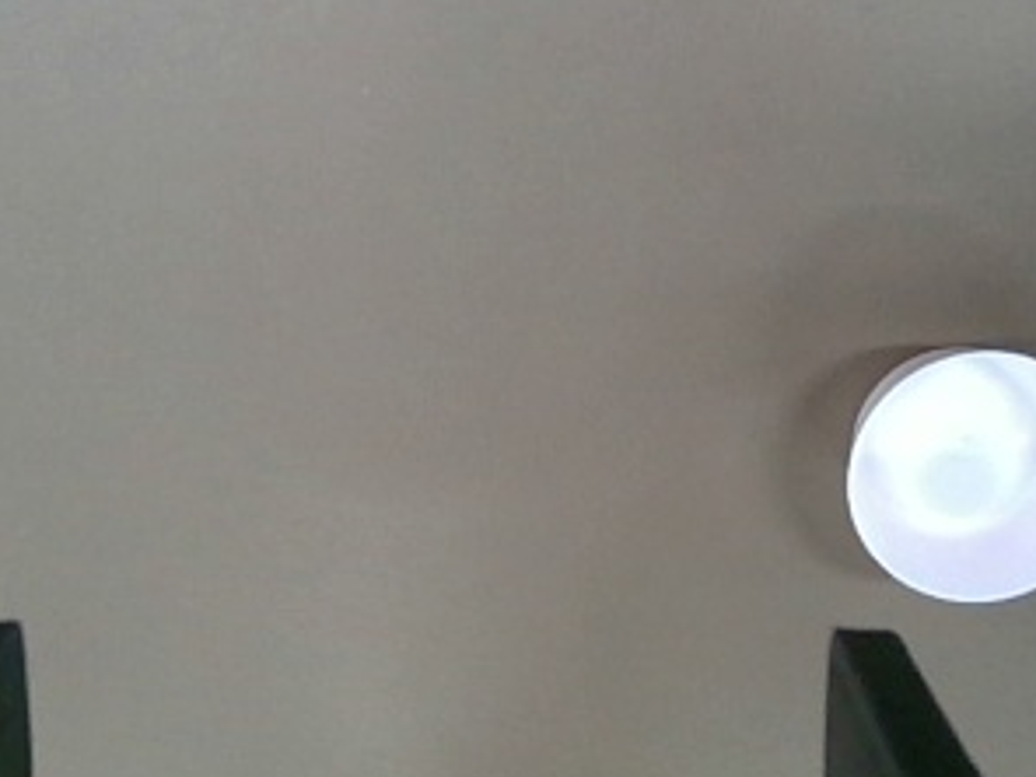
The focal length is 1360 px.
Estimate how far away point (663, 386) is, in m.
0.646
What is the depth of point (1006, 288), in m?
0.631
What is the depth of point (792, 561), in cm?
65.9
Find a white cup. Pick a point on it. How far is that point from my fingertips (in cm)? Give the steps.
Where the fingertips would meet: pixel (426, 710), depth ≈ 16.4 cm
White cup: pixel (981, 474), depth ≈ 64.9 cm
Ahead = object depth - fingertip depth = 64.9 - 16.4 = 48.5 cm
Right of the fingertips ≈ 23.6 cm
Down from the fingertips ≈ 7.1 cm
Straight-line distance = sqrt(ahead^2 + right^2 + down^2) = sqrt(48.5^2 + 23.6^2 + 7.1^2) = 54.4 cm
